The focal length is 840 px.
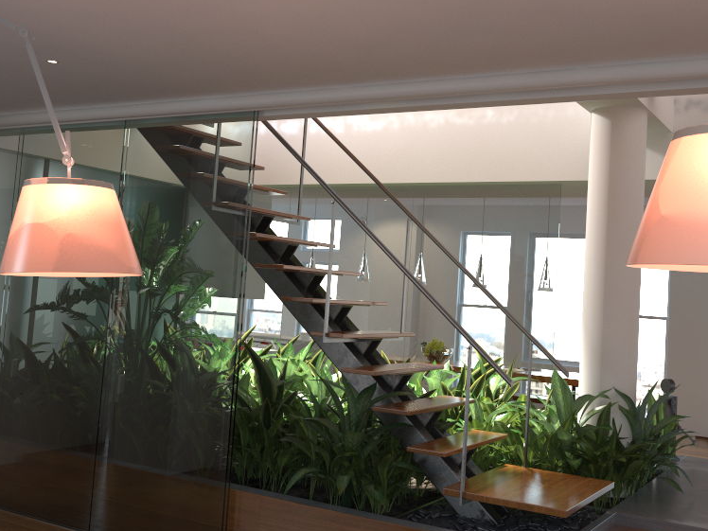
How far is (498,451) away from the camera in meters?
4.76

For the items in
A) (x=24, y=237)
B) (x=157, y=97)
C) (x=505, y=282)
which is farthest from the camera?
(x=505, y=282)

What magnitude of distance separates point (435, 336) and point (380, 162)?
4.68 ft

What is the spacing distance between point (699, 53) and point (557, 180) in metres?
2.82

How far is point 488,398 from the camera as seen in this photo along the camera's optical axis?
5292 millimetres

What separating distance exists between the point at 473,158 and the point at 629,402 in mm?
2241

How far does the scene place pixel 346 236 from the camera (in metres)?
6.89

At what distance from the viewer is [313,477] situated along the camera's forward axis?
4276 millimetres

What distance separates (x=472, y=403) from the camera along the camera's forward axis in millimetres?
5051

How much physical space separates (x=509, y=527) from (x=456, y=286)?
2648 mm

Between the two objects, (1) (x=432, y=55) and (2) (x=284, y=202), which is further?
(2) (x=284, y=202)

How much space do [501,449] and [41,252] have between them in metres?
3.26

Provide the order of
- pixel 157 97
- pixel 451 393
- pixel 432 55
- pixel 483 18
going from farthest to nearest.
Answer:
pixel 451 393, pixel 157 97, pixel 432 55, pixel 483 18

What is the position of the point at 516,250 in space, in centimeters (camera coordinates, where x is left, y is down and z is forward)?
(-119, -11, 609)

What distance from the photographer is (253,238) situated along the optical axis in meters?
4.77

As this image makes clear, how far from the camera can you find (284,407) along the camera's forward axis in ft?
15.5

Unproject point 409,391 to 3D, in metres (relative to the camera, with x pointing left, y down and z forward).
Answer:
(-0.30, 0.67, 4.53)

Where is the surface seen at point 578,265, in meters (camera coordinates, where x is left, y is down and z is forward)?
(-2.86, 0.00, 10.56)

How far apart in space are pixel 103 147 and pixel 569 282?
23.5 feet

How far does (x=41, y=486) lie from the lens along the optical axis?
4.93 metres

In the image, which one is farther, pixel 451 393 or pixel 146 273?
pixel 451 393

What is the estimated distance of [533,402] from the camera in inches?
234

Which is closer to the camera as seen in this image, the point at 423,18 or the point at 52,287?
the point at 423,18
